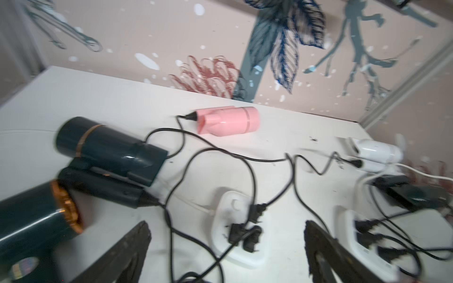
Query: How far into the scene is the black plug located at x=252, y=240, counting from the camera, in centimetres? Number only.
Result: 23.0
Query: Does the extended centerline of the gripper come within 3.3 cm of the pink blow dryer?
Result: No
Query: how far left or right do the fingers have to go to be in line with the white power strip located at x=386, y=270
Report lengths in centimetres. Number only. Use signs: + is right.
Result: 29.2
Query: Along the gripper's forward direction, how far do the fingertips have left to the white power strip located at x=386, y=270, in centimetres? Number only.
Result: 9.3
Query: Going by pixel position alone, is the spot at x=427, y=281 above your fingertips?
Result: No
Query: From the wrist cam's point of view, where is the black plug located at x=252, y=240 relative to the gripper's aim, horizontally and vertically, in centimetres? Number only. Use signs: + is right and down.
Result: (3.9, 13.9)
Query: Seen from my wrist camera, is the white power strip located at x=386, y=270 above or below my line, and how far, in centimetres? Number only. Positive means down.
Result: 24.3
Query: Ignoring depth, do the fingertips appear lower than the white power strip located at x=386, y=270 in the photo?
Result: No
